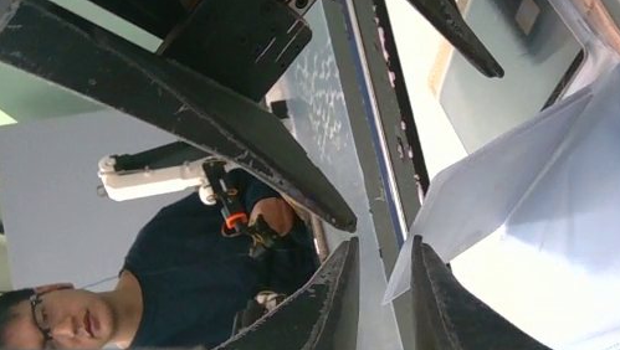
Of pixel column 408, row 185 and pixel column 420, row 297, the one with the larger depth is pixel column 408, row 185.
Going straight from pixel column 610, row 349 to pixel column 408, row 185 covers 0.20 metres.
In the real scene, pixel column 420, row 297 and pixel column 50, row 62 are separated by 0.13 metres, point to point.
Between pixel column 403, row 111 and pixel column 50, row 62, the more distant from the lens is pixel column 403, row 111.
